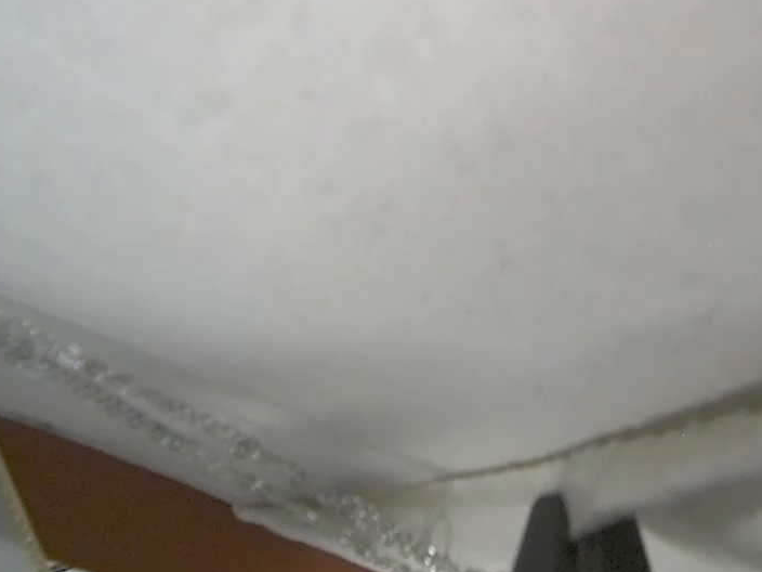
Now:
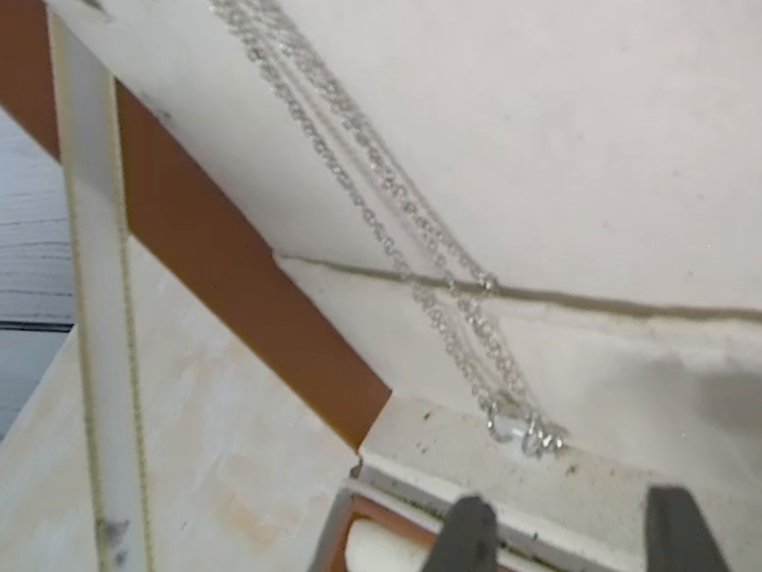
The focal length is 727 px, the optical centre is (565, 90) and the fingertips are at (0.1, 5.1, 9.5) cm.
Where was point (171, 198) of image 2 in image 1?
[98, 506]
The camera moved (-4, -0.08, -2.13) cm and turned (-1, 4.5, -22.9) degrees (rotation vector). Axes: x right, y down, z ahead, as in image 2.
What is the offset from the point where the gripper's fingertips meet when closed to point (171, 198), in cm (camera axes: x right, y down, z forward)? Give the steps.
Match in image 1: (98, 506)
Lens distortion: small
Corrected for the turn = (98, 506) rotated by (1, -4.5, 22.9) degrees = (-115, 278)
Shift in x = -115 − 171 = -286 px
Pixels from centre = -115 − 565 = -680 px
Depth = (focal length × move right − pixels from centre × move ahead) / shift = (727 × (-4) − (-680) × (-2.13)) / (-286) = (-2908 − 1448.4) / (-286) = -4356.4 / (-286) = 15.2 cm
Right of the camera ≈ -8.2 cm
Down from the camera ≈ 2.1 cm
Offset = (right, down, depth) − fingertips = (-8.2, 2.1, 15.2) − (0.1, 5.1, 9.5) = (-8.3, -3.0, 5.7) cm
Between the fingers? no
